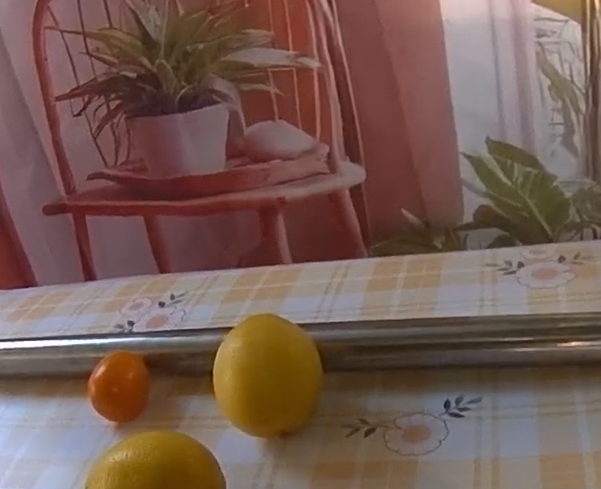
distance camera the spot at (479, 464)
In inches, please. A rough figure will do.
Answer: Approx. 11 inches
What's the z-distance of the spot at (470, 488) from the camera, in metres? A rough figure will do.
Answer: Approx. 0.27 metres
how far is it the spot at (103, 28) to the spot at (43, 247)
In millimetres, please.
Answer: Approx. 351 millimetres
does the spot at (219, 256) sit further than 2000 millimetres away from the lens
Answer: No
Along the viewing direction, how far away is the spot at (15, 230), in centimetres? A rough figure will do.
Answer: Approx. 97 centimetres
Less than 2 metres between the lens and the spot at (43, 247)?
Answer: Yes
